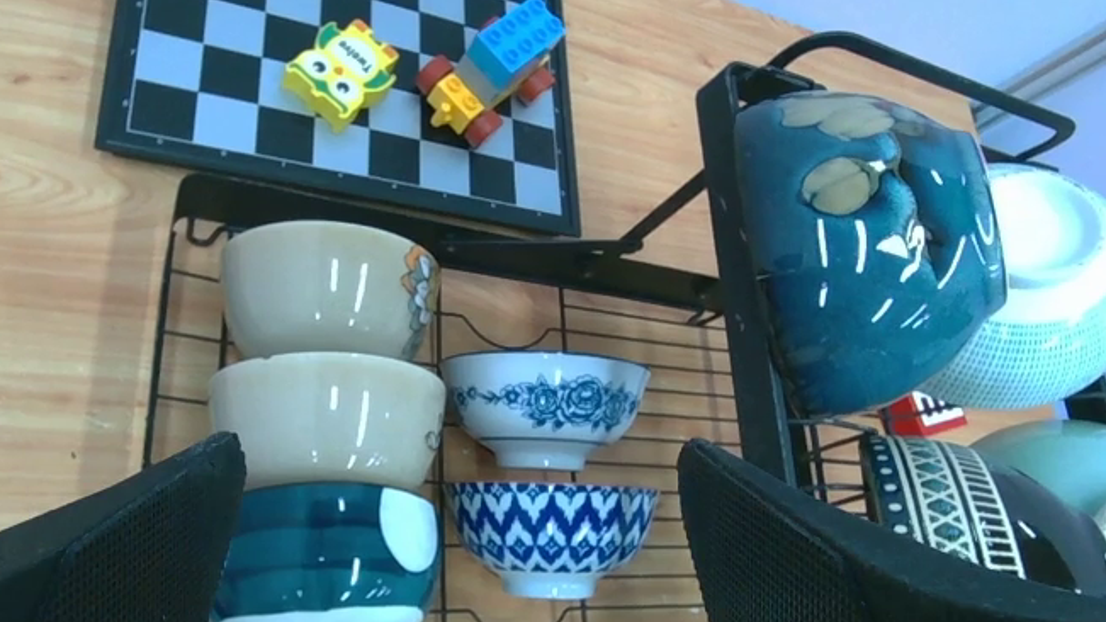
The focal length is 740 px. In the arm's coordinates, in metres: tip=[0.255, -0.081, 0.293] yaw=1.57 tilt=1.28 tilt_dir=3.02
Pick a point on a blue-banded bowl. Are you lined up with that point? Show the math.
Blue-banded bowl: at (549, 532)
Spot straight below the gripper: (295, 546)
Offset right in the image ~ 0.122 m
Offset up in the image ~ 0.017 m
Image right, in the arm's axes = (cos(yaw), sin(yaw)) = (cos(1.57), sin(1.57)) = (0.001, 1.000)
Image up, in the arm's axes = (-sin(yaw), cos(yaw)) = (-1.000, 0.001)
Move = offset right * image right + offset up * image up = 0.122 * (0.001, 1.000) + 0.017 * (-1.000, 0.001) = (-0.017, 0.122) m
Goal = tip + move = (0.255, -0.081) + (-0.017, 0.122) = (0.238, 0.041) m
Length of the move = sqrt((-0.017)**2 + 0.122**2) = 0.123 m
Lined up (within 0.02 m)? 0.123 >= 0.02, so no
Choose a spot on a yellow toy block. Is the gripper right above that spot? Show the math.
Yellow toy block: at (338, 77)
Spot straight below the gripper: (295, 546)
Offset right in the image ~ 0.008 m
Offset up in the image ~ 0.297 m
Image right, in the arm's axes = (cos(yaw), sin(yaw)) = (cos(1.57), sin(1.57)) = (0.001, 1.000)
Image up, in the arm's axes = (-sin(yaw), cos(yaw)) = (-1.000, 0.001)
Move = offset right * image right + offset up * image up = 0.008 * (0.001, 1.000) + 0.297 * (-1.000, 0.001) = (-0.297, 0.008) m
Goal = tip + move = (0.255, -0.081) + (-0.297, 0.008) = (-0.042, -0.073) m
Length of the move = sqrt((-0.297)**2 + 0.008**2) = 0.297 m
Lined up (within 0.02 m)? 0.297 >= 0.02, so no
